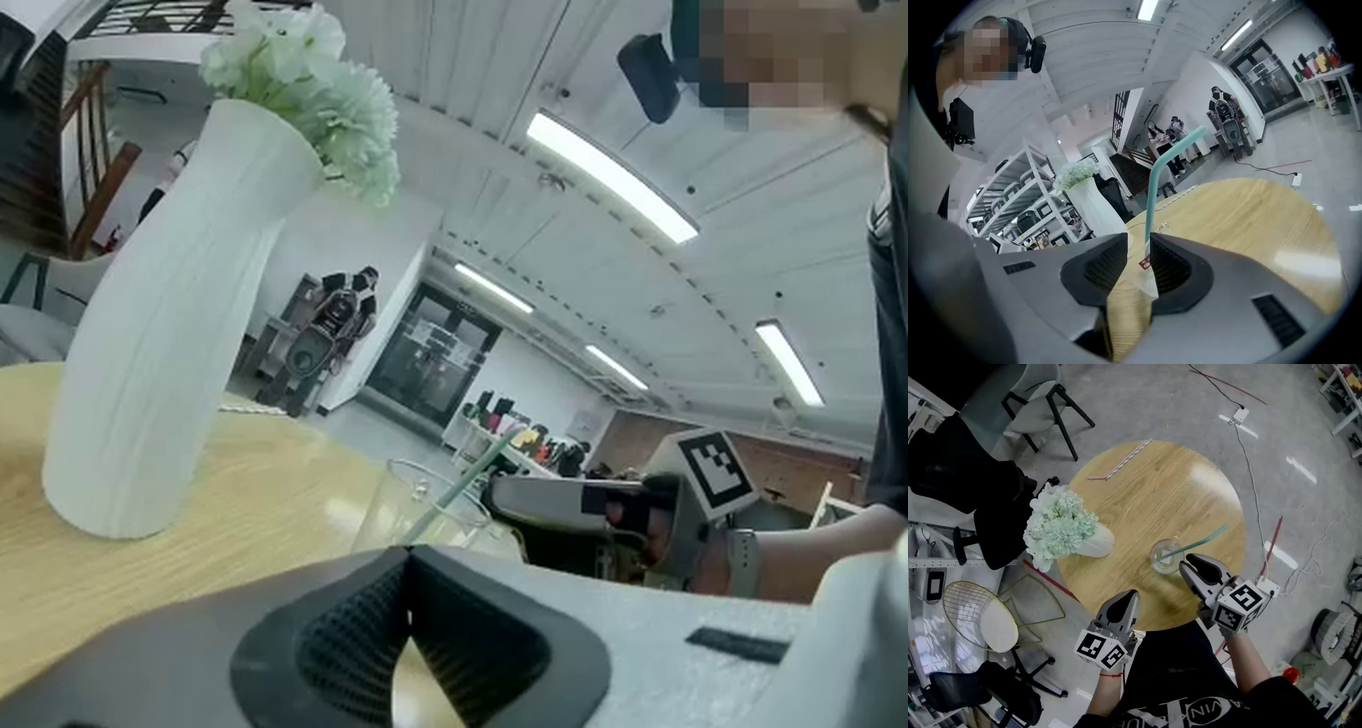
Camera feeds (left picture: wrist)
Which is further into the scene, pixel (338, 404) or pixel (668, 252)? Pixel (338, 404)
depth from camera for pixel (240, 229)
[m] 0.13 meters
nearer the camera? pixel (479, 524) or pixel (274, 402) Pixel (479, 524)
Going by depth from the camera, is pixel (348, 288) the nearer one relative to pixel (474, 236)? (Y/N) Y
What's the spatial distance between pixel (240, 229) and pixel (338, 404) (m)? 3.88 meters
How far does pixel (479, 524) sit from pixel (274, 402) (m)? 2.72 meters
